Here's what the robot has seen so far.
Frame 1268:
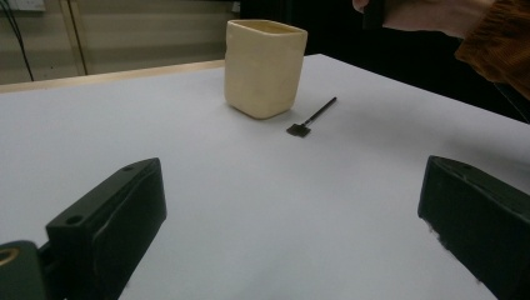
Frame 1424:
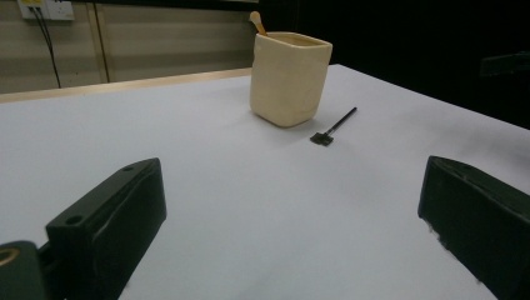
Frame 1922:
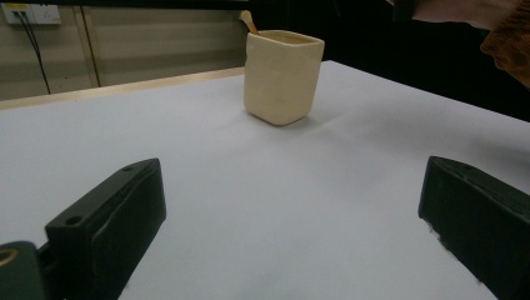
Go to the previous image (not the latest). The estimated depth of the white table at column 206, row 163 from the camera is 28.6 centimetres.
